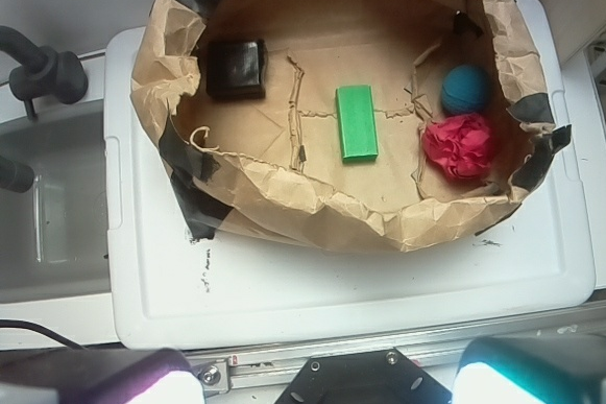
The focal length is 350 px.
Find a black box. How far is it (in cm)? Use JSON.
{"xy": [236, 67], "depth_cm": 28.2}
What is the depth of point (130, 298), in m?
0.290
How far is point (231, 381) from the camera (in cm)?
28.0
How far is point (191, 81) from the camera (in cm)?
19.8
